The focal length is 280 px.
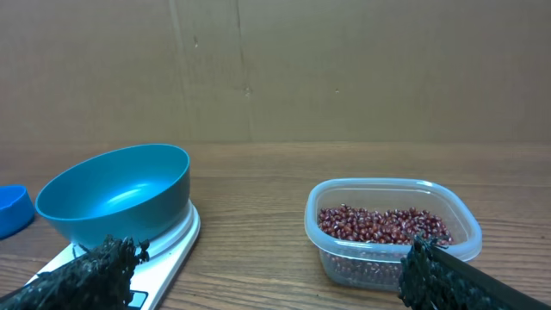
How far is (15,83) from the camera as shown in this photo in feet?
2.320

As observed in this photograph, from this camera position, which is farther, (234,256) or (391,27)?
(391,27)

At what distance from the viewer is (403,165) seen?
1.659 feet

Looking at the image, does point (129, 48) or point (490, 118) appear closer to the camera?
point (490, 118)

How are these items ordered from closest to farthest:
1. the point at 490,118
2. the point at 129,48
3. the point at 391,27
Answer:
the point at 391,27 < the point at 490,118 < the point at 129,48

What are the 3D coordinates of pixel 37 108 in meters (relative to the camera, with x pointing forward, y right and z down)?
(0.728, -0.620, -0.120)

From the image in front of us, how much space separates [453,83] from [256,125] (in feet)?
1.335

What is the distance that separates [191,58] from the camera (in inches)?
23.74

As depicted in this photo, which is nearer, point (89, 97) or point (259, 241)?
point (259, 241)

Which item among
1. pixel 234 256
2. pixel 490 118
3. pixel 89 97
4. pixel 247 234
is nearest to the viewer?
pixel 234 256

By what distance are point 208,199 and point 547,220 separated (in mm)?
468

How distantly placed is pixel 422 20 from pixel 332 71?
0.585 feet

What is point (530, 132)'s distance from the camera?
1.793 ft

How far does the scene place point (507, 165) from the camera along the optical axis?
478mm

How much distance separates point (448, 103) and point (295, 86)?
306 mm

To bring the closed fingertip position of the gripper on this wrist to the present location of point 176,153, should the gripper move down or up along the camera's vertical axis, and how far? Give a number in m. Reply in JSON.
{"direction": "up", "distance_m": 0.035}

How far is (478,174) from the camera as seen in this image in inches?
18.12

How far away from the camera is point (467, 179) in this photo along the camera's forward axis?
45.0 cm

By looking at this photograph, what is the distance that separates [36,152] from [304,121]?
27.06 inches

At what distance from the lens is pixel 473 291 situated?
2.61 inches

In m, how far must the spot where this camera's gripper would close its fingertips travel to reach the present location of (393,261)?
0.186

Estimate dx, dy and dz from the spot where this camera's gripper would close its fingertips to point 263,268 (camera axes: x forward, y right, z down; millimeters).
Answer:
(227, -10, 97)

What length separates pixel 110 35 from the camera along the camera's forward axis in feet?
2.011

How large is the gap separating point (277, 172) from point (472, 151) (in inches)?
14.85

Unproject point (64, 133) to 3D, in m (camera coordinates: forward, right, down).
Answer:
(0.746, -0.563, -0.055)

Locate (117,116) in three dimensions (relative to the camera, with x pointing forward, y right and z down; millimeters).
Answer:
(696, -389, -92)

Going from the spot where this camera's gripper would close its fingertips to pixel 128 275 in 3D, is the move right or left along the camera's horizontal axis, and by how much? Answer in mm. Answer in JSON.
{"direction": "left", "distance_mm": 48}
